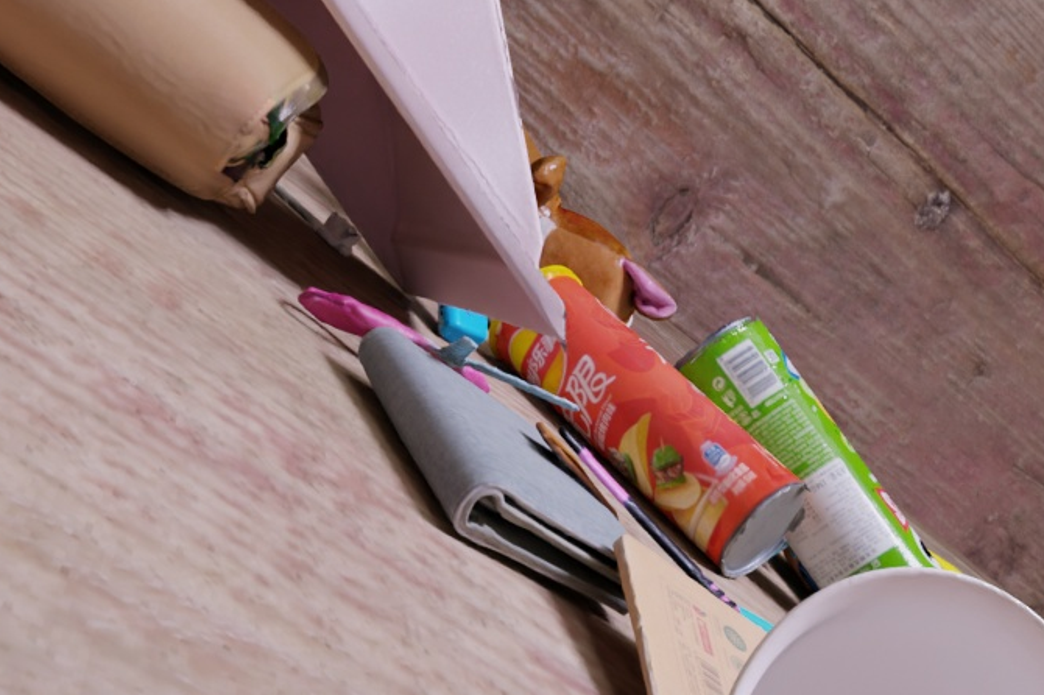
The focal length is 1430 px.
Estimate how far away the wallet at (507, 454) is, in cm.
56.4
